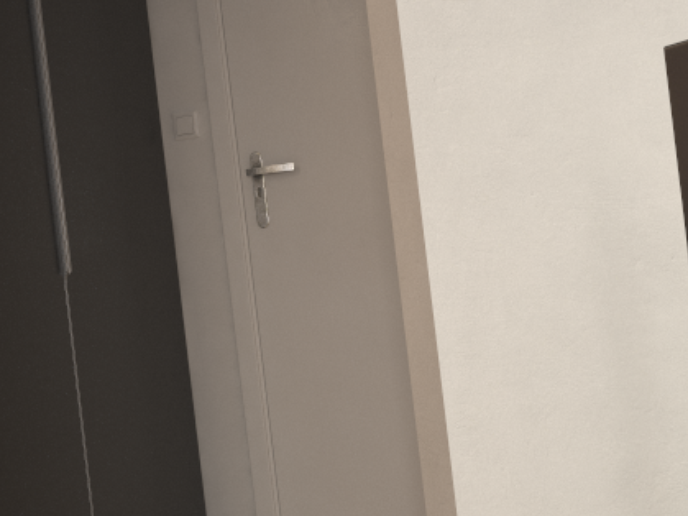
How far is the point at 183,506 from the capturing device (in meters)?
4.10

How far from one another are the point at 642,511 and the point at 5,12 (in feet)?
6.60

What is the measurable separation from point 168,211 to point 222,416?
24.0 inches

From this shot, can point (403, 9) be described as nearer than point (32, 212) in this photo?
Yes

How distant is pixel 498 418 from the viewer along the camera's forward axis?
7.58 ft

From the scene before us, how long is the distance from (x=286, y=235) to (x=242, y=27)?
0.60 meters

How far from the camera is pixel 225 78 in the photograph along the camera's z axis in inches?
163

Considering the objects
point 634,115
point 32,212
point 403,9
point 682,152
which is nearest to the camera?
point 682,152

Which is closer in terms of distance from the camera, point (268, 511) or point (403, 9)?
point (403, 9)

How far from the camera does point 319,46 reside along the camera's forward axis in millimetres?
4035

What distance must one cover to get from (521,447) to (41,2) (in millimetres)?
1970

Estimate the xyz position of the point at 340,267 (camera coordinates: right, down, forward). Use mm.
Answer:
(-8, 25, 4043)

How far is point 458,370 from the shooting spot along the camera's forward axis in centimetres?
229

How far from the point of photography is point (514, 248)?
234cm

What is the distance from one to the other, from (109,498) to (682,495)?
1760mm

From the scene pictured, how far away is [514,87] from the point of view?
235cm

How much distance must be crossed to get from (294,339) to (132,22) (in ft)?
3.30

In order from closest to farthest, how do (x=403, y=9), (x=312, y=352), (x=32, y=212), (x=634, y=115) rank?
(x=403, y=9)
(x=634, y=115)
(x=32, y=212)
(x=312, y=352)

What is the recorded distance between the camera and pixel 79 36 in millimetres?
3852

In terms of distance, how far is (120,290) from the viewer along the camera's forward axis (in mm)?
3907

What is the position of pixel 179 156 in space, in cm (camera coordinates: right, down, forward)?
(-47, -29, 421)

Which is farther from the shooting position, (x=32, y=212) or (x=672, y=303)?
(x=32, y=212)

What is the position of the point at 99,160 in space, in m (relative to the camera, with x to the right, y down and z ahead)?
(-0.65, -0.26, 3.88)
